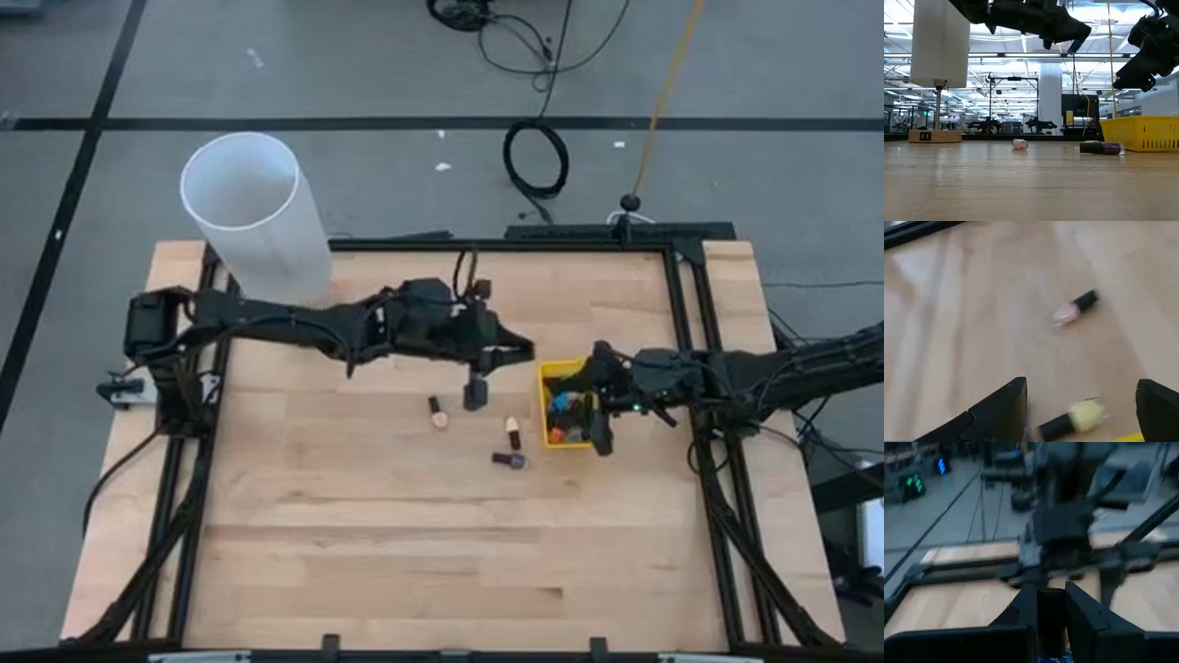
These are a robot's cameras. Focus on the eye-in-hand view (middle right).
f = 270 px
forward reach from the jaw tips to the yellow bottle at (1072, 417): 0.090 m.
